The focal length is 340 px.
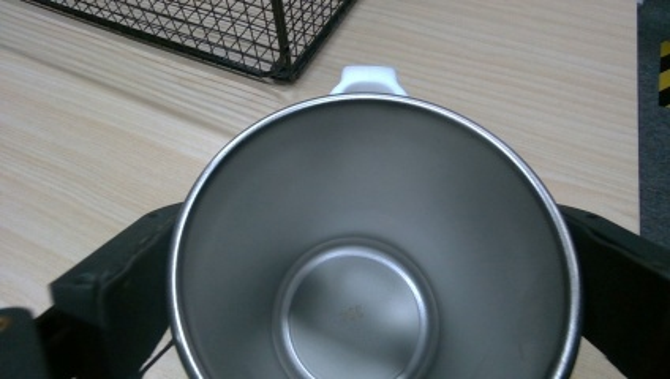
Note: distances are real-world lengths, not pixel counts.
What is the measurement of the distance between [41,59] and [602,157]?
39.8cm

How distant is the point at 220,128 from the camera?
22.4 centimetres

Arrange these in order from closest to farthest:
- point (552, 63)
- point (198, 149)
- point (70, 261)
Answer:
point (70, 261) < point (198, 149) < point (552, 63)

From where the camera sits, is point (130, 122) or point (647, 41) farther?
point (647, 41)

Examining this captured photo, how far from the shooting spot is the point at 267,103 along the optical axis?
23.4cm

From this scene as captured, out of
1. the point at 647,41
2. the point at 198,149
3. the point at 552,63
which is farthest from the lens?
the point at 647,41

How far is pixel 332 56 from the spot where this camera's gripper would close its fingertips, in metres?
0.179

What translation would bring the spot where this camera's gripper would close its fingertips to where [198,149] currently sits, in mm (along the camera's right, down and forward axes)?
(-94, -32, 103)

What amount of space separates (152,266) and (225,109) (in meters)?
0.183

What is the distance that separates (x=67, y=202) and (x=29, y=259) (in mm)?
35

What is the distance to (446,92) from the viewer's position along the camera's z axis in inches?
9.28

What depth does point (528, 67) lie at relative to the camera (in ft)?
0.809

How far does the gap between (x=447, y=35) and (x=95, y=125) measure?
0.261 meters

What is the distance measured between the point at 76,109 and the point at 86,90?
0.059ft

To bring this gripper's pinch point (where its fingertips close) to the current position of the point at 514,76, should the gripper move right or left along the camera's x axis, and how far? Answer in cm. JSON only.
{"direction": "right", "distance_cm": 11.9}

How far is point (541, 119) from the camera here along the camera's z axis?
22.2 cm

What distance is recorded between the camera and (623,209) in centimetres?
18.9

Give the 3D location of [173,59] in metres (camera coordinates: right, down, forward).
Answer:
(-0.122, -0.098, 0.257)

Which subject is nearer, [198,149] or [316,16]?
[198,149]

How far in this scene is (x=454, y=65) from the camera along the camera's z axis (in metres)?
0.249

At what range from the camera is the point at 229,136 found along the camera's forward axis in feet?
0.722

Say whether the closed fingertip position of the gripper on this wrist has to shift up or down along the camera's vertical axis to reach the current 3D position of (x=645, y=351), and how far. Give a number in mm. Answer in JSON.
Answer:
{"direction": "down", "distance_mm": 22}

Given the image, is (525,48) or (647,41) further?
(647,41)

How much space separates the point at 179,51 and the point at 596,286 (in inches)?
11.09

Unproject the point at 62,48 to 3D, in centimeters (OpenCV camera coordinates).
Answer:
(-21.3, -11.1, 26.7)

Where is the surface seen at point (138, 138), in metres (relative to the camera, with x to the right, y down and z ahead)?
(-0.126, -0.033, 0.220)

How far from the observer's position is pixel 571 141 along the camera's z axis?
0.213 m
